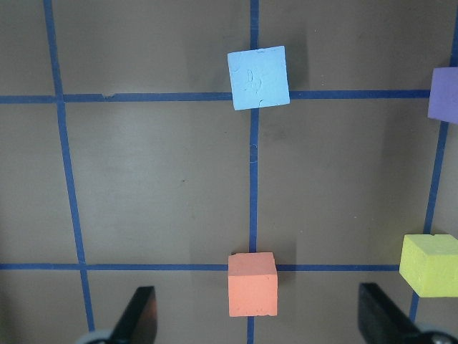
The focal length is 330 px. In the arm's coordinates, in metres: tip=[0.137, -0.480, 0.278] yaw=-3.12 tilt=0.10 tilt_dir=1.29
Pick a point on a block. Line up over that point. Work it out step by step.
Block: pixel (256, 71)
Going straight down, the gripper lands at: (245, 172)
Offset right in the image ≈ 0.012 m
Offset up in the image ≈ 0.122 m
Image right, in the arm's axes = (cos(yaw), sin(yaw)) = (cos(-3.12), sin(-3.12)) = (-1.000, -0.022)
Image up, in the arm's axes = (-sin(yaw), cos(yaw)) = (0.022, -1.000)
Move = offset right × image right + offset up × image up = 0.012 × (-1.000, -0.022) + 0.122 × (0.022, -1.000) = (-0.009, -0.122) m
Goal = tip + move = (0.137, -0.480) + (-0.009, -0.122) = (0.128, -0.602) m
Length of the move = √((-0.009)² + (-0.122)²) = 0.122 m
Lined up before moving (within 0.02 m)? 0.122 ≥ 0.02, so no
